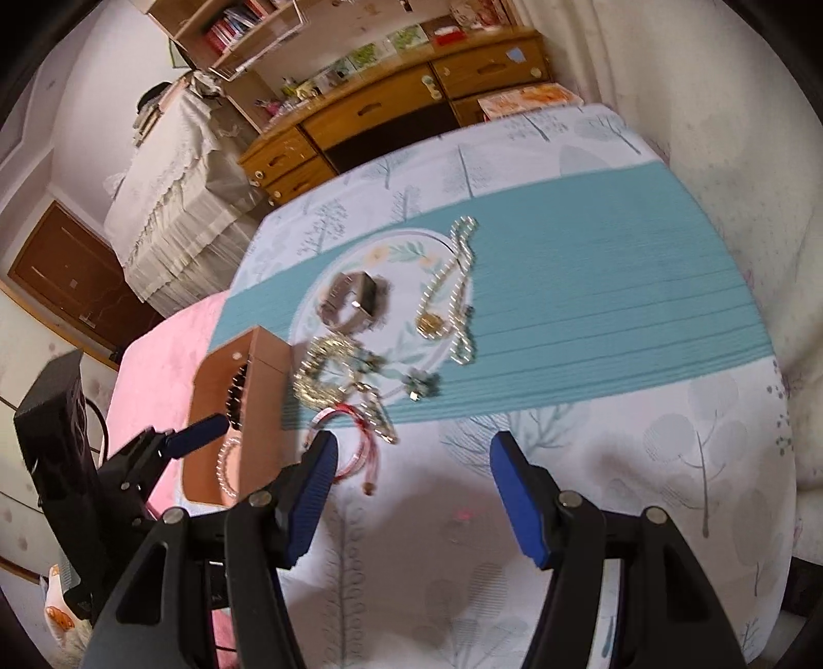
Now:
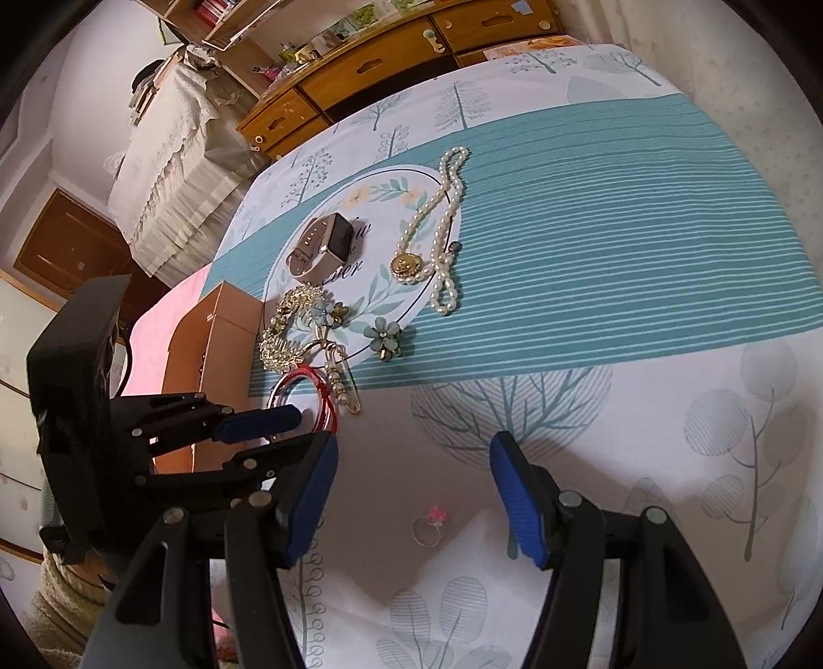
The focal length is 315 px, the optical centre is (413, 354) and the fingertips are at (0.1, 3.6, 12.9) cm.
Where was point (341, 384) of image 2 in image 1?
[377, 420]
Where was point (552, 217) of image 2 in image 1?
[546, 285]
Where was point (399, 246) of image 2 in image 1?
[421, 306]
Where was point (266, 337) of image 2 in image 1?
[300, 377]
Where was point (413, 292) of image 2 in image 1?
[436, 346]
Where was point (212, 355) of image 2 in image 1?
[251, 393]
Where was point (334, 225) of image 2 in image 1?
[362, 283]
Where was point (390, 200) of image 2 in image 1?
[408, 263]
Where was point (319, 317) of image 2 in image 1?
[354, 364]
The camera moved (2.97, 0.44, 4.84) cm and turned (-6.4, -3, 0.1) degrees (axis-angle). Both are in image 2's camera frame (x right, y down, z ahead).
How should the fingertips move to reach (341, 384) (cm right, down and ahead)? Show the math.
In image 1: (377, 420)
Lens distortion: small
Corrected for the turn = (377, 420) rotated by (6.4, 3, -0.1) degrees = (394, 384)
Shift in x = 394 - 341 = 53 px
Pixels from centre = 394 - 413 = -19 px
Depth = (focal length * move right - pixels from centre * move ahead) / shift = (315 * 2.97 - (-19) * 4.84) / 53 = (935.55 - (-91.96)) / 53 = 1027.51 / 53 = 19.4 cm
Right of the camera = (x - centre x) * depth / focal length = (341 - 413) * 19.4 / 315 = -4.4 cm
Down from the camera = (y - centre y) * depth / focal length = (384 - 354) * 19.4 / 315 = 1.8 cm
From the fingertips = (right, down, depth) - fingertips = (-4.4, 1.8, 19.4) - (0.1, 3.6, 12.9) = (-4.5, -1.8, 6.5) cm
Between the fingers? no
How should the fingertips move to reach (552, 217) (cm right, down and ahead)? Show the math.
In image 1: (546, 285)
Lens distortion: too large to triangulate
Estimated depth ≈ 15.9 cm
Right of the camera ≈ 8.1 cm
Down from the camera ≈ -8.0 cm
From the fingertips = (right, down, depth) - fingertips = (8.1, -8.0, 15.9) - (0.1, 3.6, 12.9) = (8.0, -11.6, 3.0) cm
Between the fingers? no
